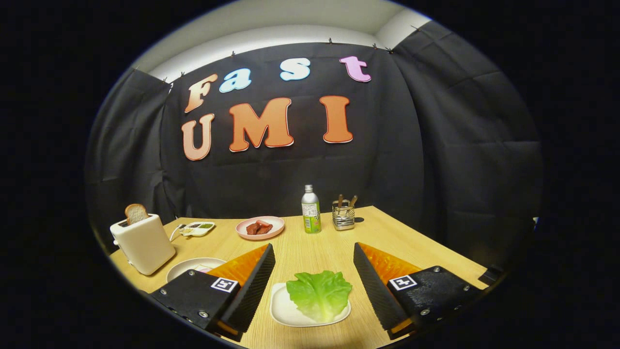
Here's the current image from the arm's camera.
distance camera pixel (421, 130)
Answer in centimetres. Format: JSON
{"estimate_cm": 72.3}

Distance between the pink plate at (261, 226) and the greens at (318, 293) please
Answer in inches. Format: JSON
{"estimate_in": 16.5}

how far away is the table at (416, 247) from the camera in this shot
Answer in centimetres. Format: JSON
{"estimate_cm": 35.4}

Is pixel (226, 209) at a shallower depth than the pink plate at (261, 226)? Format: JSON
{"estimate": false}

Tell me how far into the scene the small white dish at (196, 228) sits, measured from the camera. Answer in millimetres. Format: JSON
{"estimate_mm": 543}

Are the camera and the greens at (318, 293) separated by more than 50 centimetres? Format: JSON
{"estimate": false}

